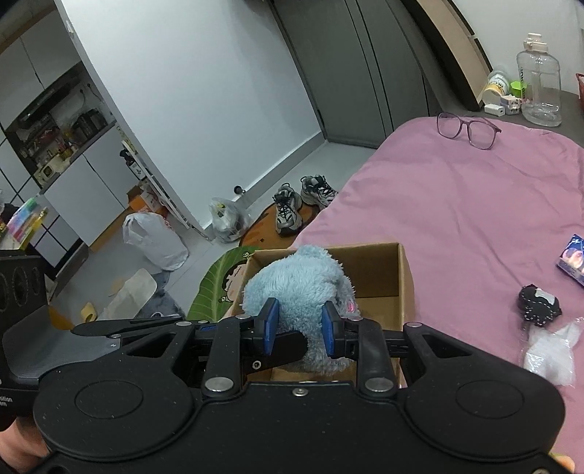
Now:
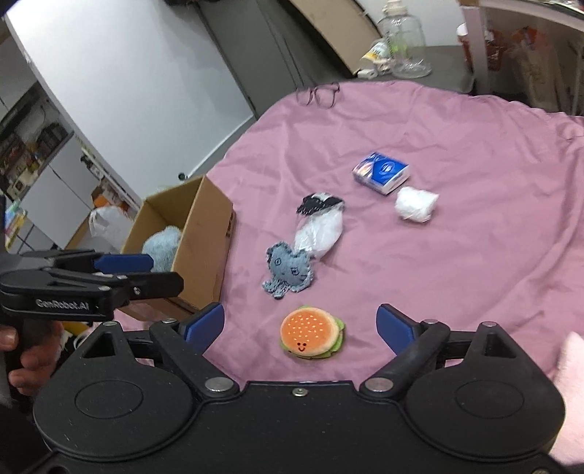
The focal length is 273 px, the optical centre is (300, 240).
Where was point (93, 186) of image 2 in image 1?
[131, 184]
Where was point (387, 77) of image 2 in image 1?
[517, 118]
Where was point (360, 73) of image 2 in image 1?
[487, 107]
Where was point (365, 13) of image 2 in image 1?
[474, 37]
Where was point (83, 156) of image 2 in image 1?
[123, 150]
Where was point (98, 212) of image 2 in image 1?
[135, 218]
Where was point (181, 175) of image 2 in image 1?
[237, 188]
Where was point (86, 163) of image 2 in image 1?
[126, 158]
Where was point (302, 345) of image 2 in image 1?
out of view
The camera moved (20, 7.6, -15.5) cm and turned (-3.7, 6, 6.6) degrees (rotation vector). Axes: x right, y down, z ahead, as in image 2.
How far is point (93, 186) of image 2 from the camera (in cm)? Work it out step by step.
Same point in image 1: (131, 184)
Lens distortion: too large to triangulate
Estimated depth ≈ 192.8 cm
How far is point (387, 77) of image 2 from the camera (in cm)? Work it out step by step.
Same point in image 1: (517, 118)
Lens distortion: too large to triangulate
Estimated depth ≈ 63.8 cm
